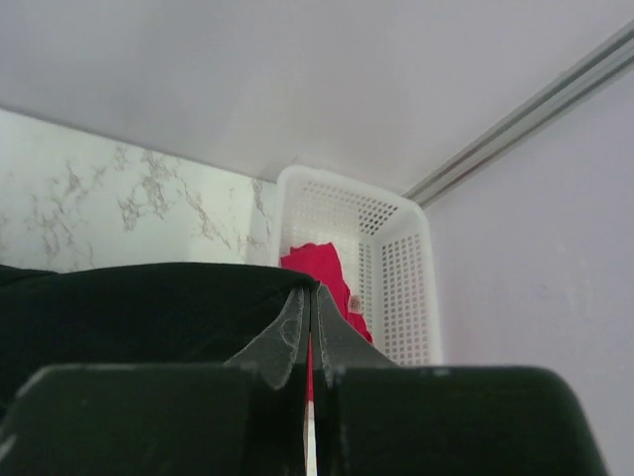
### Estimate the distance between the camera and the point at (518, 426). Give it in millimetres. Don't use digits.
thirty-one millimetres

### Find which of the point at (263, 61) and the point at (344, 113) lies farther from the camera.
the point at (344, 113)

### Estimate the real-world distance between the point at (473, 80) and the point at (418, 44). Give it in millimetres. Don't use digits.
eighty-six millimetres

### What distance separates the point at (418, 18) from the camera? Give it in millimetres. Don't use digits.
three hundred eighty-seven millimetres

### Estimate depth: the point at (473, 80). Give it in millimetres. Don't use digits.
four hundred fifty-two millimetres

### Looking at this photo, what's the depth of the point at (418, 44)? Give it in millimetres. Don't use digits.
four hundred thirteen millimetres

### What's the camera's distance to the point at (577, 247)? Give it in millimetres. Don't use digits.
four hundred seven millimetres

